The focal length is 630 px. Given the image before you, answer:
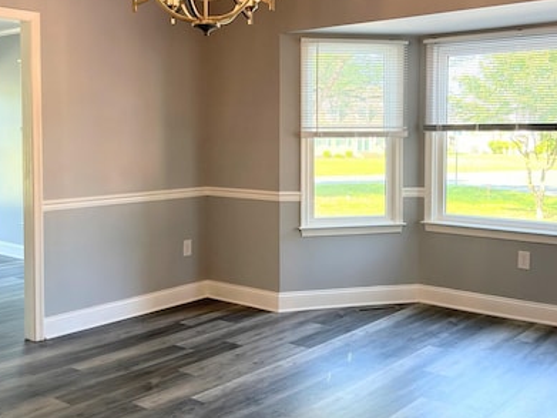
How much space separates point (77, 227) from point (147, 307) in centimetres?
89

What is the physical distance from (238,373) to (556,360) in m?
1.91

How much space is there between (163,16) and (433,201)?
2578 millimetres

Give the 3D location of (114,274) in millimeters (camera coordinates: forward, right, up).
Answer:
(4725, -1198, -474)

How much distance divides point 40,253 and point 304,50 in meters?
2.39

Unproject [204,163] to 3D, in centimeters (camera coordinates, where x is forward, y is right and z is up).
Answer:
(528, -62, 38)

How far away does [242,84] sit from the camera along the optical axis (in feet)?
16.4

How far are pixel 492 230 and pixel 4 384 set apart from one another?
3.39m

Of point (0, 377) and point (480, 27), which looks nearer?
point (0, 377)

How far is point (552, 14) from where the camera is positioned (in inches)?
157

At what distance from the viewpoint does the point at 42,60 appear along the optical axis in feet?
13.6

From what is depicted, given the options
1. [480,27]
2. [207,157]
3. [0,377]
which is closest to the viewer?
[0,377]

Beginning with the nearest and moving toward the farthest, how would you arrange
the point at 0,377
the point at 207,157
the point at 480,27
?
the point at 0,377 → the point at 480,27 → the point at 207,157

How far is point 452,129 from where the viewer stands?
15.8 ft

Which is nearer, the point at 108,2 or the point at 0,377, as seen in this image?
the point at 0,377

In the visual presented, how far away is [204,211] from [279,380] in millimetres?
2057

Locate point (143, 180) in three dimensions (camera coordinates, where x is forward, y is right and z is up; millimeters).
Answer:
(4855, -1030, 221)

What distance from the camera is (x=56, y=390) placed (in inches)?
138

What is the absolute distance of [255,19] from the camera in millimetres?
4870

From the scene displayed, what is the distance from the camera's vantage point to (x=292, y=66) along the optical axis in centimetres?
481

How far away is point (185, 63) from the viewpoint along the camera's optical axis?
506 cm

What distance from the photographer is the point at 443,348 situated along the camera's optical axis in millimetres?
4064

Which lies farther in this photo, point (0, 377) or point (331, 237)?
point (331, 237)
